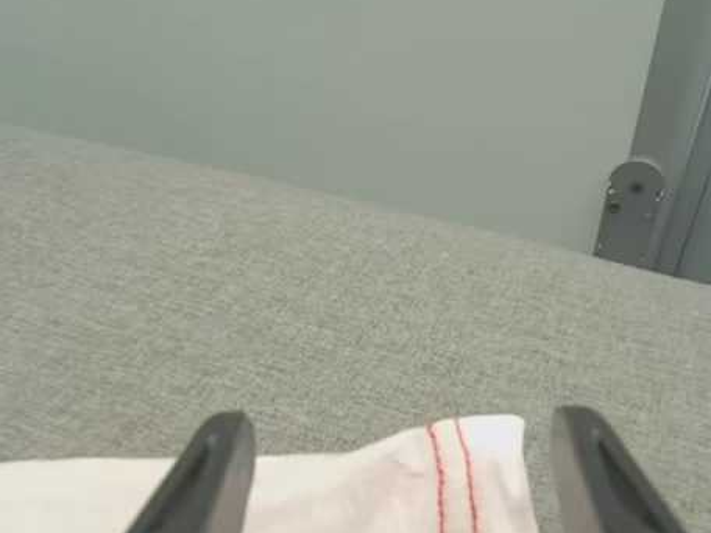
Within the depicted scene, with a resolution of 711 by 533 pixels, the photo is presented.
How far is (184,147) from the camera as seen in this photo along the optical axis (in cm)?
63.4

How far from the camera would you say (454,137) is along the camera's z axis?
53.9cm

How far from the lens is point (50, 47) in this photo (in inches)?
24.77

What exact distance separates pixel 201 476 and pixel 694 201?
1.568 feet

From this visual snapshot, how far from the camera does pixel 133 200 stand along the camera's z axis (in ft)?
0.838

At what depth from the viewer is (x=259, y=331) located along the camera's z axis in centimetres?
19.9

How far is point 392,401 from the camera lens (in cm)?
17.8

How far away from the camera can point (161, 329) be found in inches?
7.89

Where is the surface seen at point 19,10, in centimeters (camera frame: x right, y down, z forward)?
(-25.5, -19.3, 62.1)

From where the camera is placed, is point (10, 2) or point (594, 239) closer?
point (594, 239)

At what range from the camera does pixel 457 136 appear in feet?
1.759

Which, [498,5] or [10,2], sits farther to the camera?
[10,2]

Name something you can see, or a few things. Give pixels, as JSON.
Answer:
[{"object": "white band", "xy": [466, 501]}]

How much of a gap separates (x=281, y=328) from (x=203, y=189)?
3.14 inches

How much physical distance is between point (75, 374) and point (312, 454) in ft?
0.210

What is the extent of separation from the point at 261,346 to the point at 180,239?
0.058m

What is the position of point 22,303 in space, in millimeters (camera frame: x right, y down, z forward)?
(-89, 10, 210)
